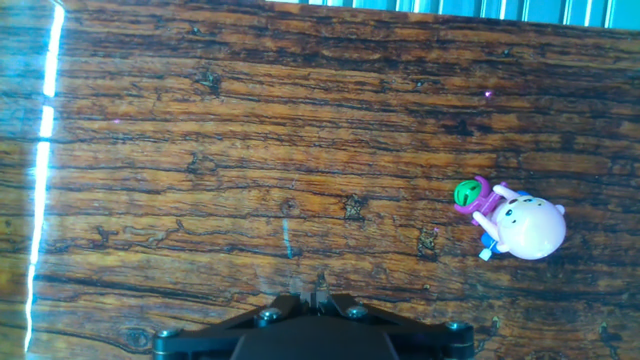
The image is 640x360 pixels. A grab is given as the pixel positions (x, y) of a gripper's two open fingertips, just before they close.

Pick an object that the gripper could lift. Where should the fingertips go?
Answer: [[477, 235], [551, 190]]

